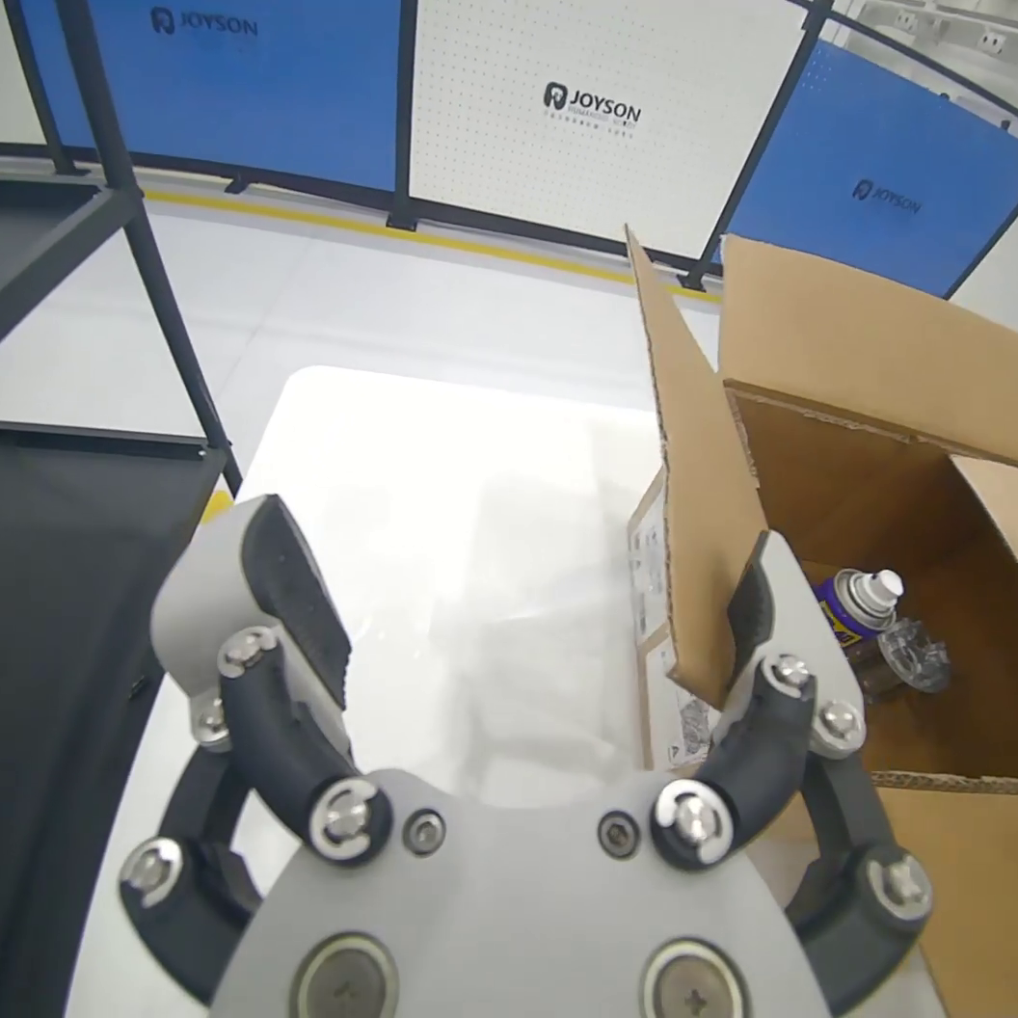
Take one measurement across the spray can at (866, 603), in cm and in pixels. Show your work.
Actual span ≈ 4.2 cm
Edges: (848, 568), (880, 631)
Span in the image = √((880 − 848)² + (631 − 568)²) = 71 px
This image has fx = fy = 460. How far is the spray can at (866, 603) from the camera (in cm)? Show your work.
Depth = focal length × actual span / span in the image = 460 × 4.2 / 71 = 27.2 cm
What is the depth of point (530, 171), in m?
2.04
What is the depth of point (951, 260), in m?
2.27
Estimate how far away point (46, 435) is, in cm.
57.6
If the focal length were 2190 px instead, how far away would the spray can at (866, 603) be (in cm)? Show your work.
Depth = focal length × actual span / span in the image = 2190 × 4.2 / 71 = 129.5 cm
